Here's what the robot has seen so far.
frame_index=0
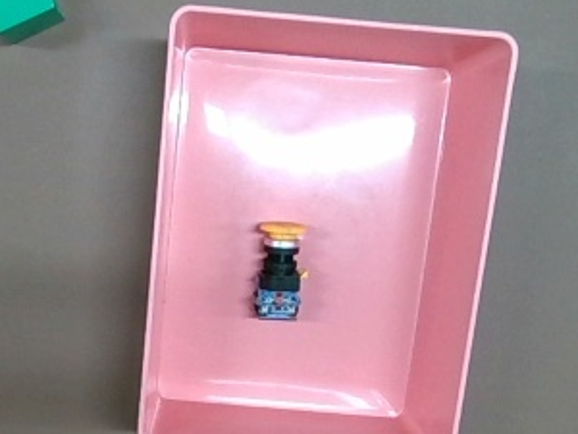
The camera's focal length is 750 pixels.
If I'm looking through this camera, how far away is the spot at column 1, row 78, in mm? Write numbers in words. Six hundred six millimetres.
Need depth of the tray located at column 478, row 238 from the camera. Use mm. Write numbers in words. Five hundred sixty-four millimetres.
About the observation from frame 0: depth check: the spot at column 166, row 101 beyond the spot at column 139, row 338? No.
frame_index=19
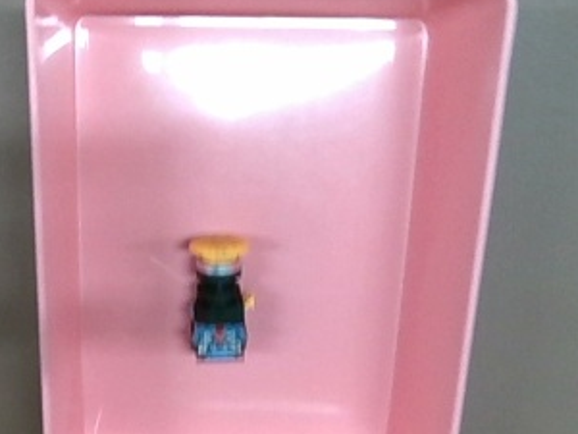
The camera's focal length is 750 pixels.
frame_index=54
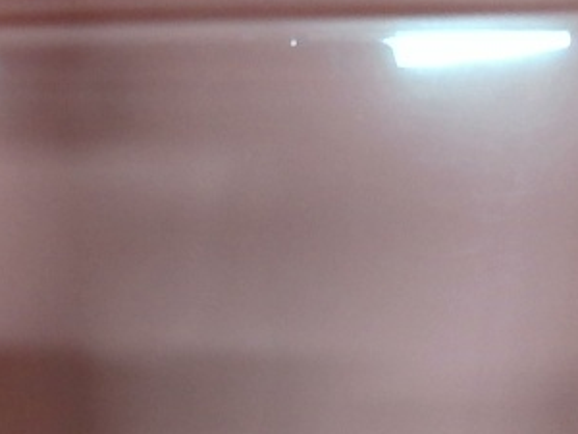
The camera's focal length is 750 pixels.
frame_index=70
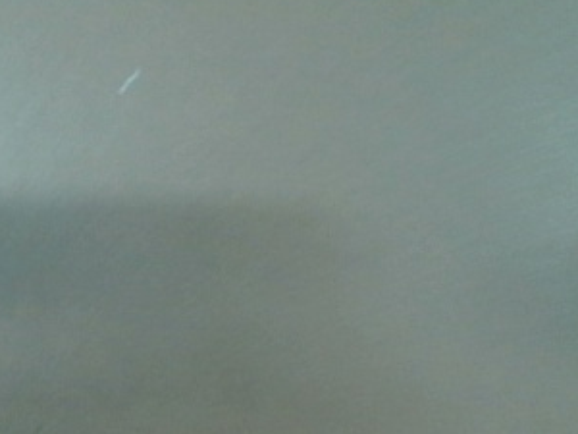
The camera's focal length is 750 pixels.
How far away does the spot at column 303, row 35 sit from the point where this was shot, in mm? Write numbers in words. Two hundred eleven millimetres.
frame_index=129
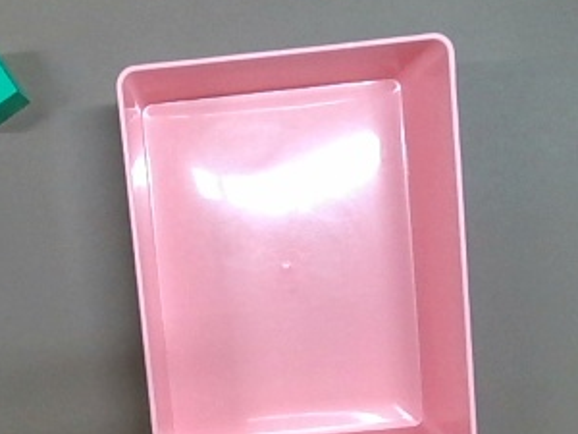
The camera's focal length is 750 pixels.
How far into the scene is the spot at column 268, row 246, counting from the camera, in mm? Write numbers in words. Six hundred forty-eight millimetres.
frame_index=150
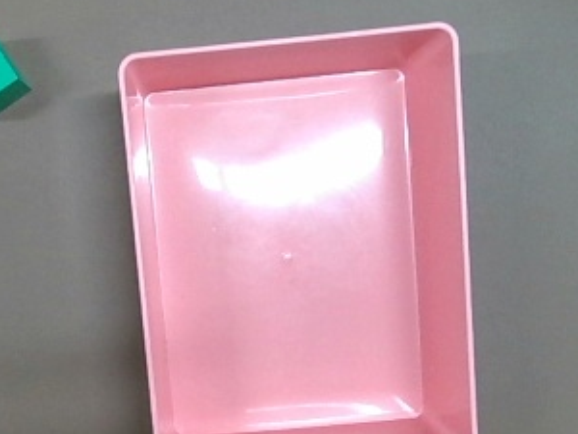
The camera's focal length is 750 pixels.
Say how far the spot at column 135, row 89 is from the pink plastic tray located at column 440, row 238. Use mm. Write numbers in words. Two hundred sixty-five millimetres.
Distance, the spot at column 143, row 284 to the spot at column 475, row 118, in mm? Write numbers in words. Three hundred fifteen millimetres.
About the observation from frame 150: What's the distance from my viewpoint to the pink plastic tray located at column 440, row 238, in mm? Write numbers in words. Six hundred nine millimetres.
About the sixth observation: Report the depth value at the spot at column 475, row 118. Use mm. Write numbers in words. Six hundred seventy-two millimetres.
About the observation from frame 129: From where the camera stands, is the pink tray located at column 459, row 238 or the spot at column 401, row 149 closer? The pink tray located at column 459, row 238.
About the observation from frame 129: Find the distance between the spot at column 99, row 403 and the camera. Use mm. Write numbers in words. Six hundred twenty-nine millimetres.
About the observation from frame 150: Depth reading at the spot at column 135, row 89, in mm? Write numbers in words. Five hundred ninety-four millimetres.
